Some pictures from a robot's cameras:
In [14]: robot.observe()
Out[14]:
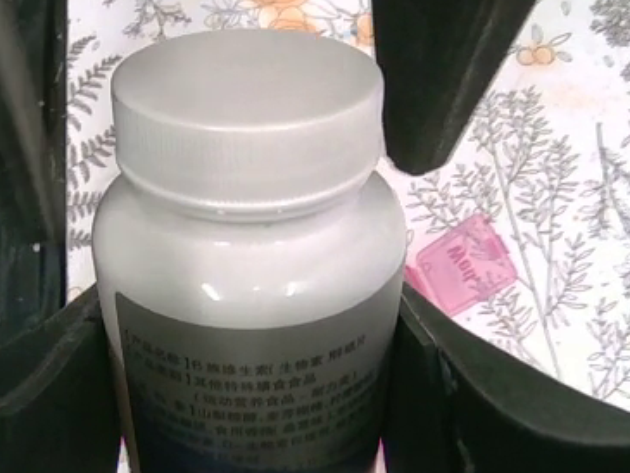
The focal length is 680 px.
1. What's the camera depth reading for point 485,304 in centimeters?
around 29.0 cm
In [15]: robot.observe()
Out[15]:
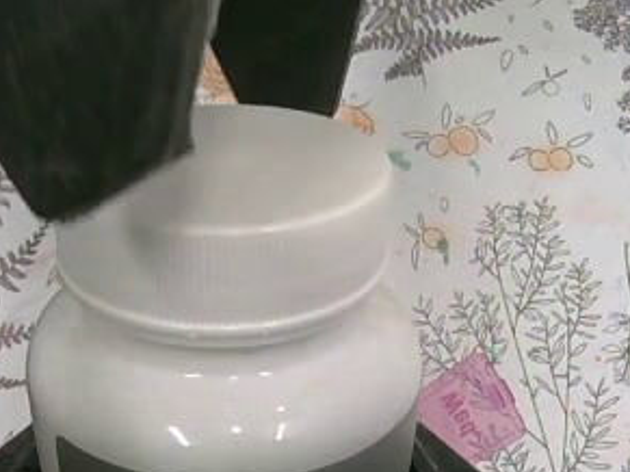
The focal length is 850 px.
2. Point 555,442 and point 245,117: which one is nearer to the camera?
point 245,117
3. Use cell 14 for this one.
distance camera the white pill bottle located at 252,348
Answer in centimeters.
around 9.3 cm
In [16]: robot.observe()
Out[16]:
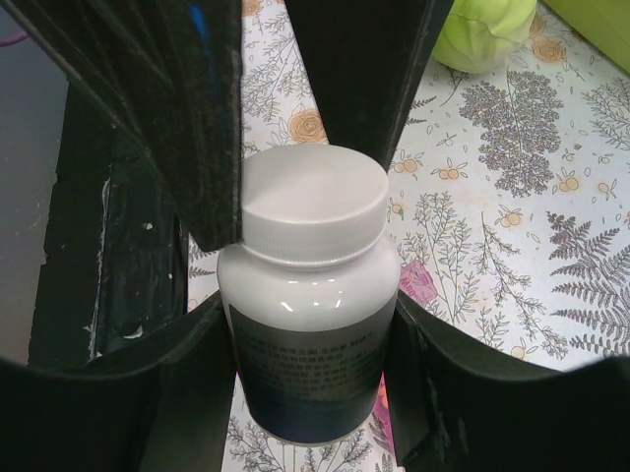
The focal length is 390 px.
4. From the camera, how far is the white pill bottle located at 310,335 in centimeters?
around 9.2 cm
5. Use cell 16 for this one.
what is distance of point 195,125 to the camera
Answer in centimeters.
around 6.7 cm
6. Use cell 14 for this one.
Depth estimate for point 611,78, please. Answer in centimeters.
around 31.3 cm
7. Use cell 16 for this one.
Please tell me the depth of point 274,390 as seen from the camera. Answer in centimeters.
around 10.8 cm
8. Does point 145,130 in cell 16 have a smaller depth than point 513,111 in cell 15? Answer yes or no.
yes
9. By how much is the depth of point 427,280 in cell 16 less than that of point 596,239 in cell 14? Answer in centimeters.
4.6 cm
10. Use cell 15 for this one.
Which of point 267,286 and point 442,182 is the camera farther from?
point 442,182
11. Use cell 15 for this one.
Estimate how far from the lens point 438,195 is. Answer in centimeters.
around 33.0 cm
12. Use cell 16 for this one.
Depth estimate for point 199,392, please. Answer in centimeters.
around 9.1 cm
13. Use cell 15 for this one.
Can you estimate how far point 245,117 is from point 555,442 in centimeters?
around 22.1 cm
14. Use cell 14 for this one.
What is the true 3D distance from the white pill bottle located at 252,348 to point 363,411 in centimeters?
around 2.8 cm
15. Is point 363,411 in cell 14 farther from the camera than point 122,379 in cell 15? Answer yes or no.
yes
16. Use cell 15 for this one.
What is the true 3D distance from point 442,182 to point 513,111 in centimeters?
around 4.2 cm
